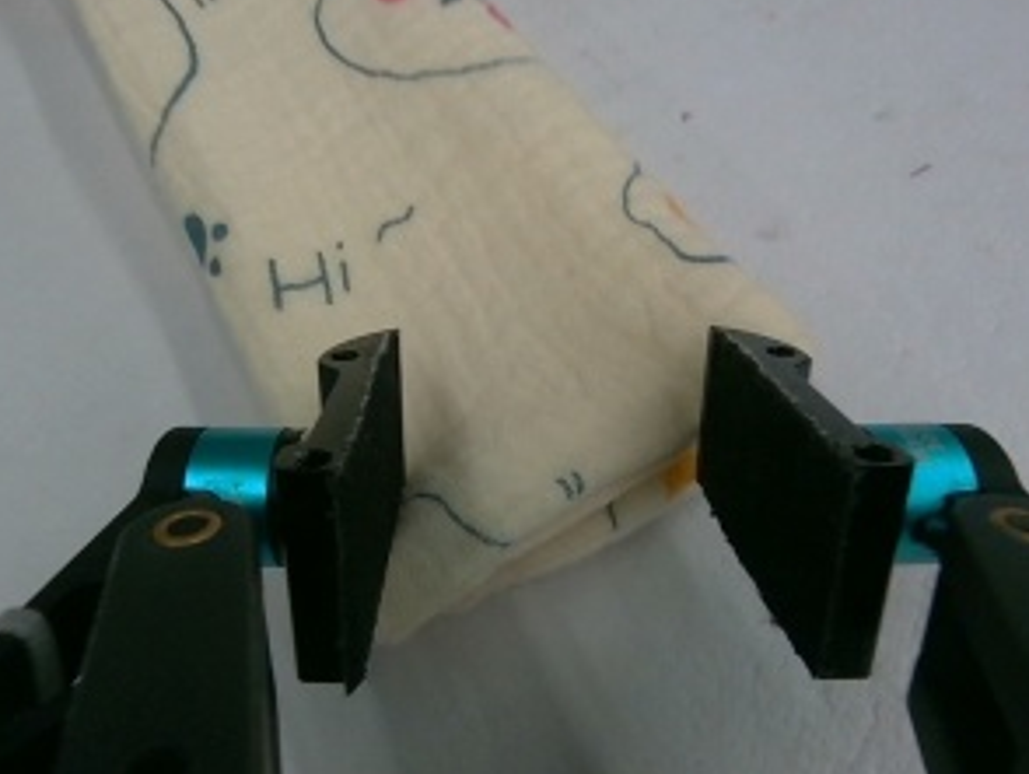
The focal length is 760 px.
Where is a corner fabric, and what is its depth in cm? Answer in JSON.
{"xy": [400, 187], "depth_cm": 15.1}
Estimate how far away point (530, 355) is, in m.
0.118
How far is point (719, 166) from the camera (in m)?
0.145
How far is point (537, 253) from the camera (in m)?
0.131
